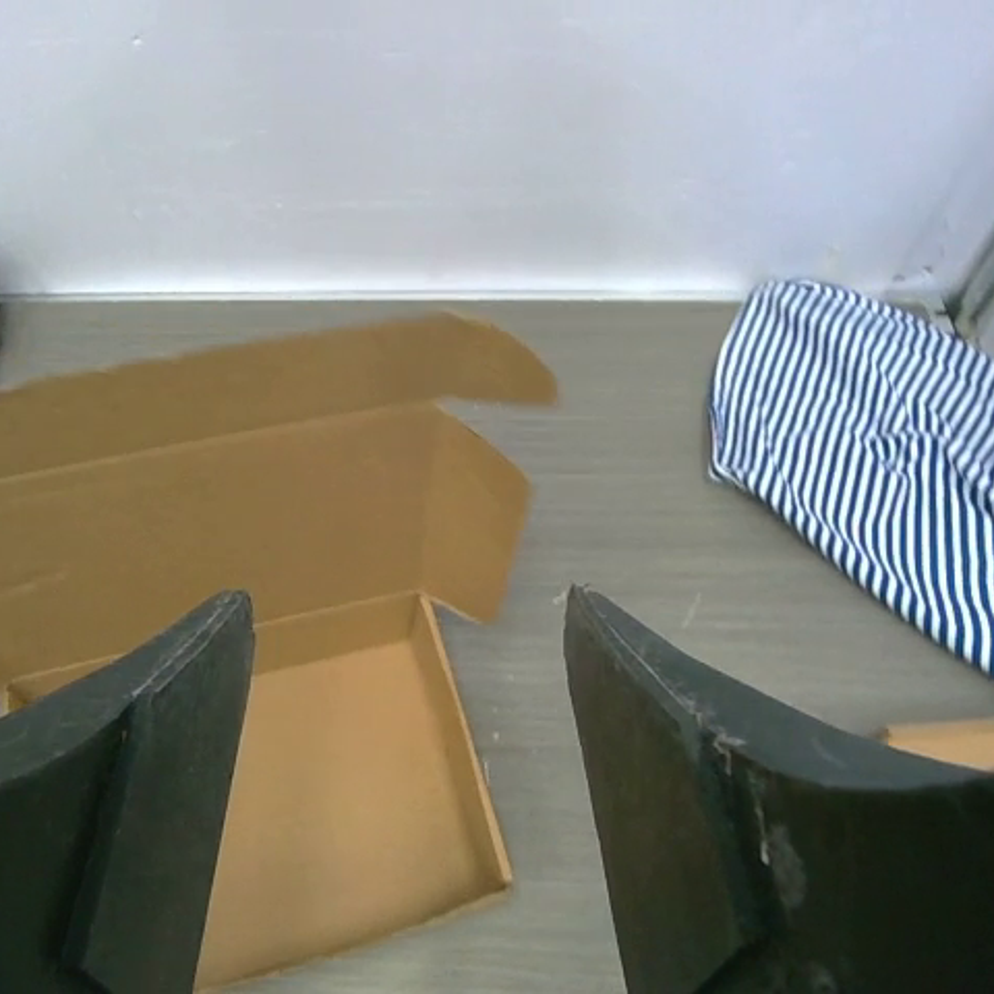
Compared with the fingertips, the cardboard located at 40,522 sits off to the side by 16.5 centimeters left.
The cardboard located at 40,522 lies ahead of the gripper tips, along the gripper axis, by 14.5 centimeters.
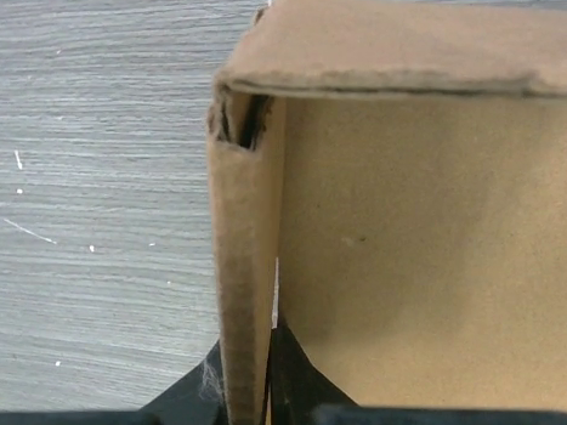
Compared with the fingertips, the cardboard located at 436,163 sits off to the side by 7.0 centimeters right.
The cardboard located at 436,163 lies ahead of the gripper tips, along the gripper axis, by 6.9 centimeters.
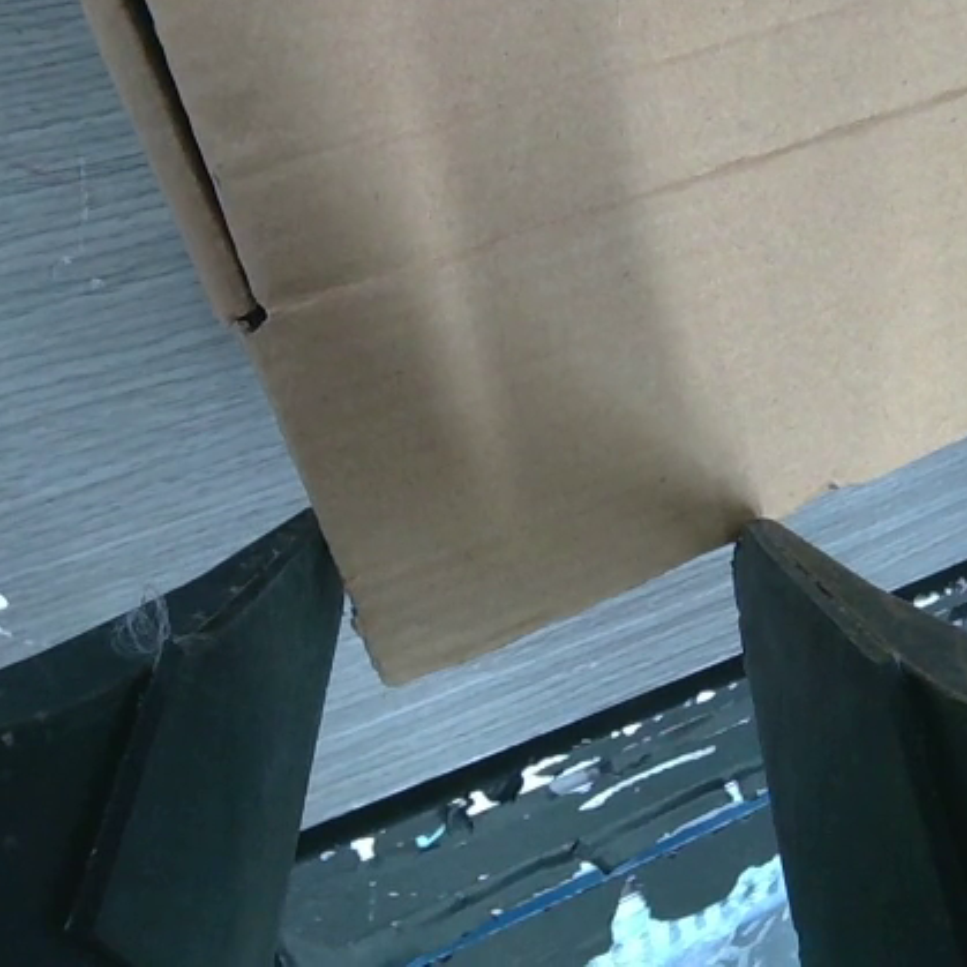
Compared with the fingertips, the cardboard located at 665,195 sits off to the side by 1.9 centimeters right.
The cardboard located at 665,195 lies ahead of the gripper tips, along the gripper axis, by 2.2 centimeters.
